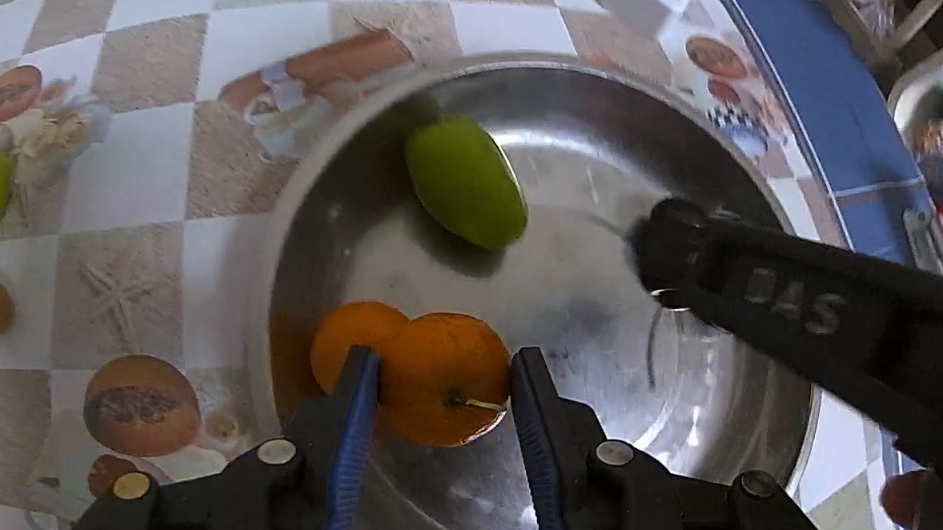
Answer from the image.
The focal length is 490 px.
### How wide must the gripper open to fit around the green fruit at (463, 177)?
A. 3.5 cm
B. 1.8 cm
A

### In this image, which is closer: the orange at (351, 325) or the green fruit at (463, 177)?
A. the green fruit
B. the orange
B

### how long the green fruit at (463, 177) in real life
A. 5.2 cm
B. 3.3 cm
A

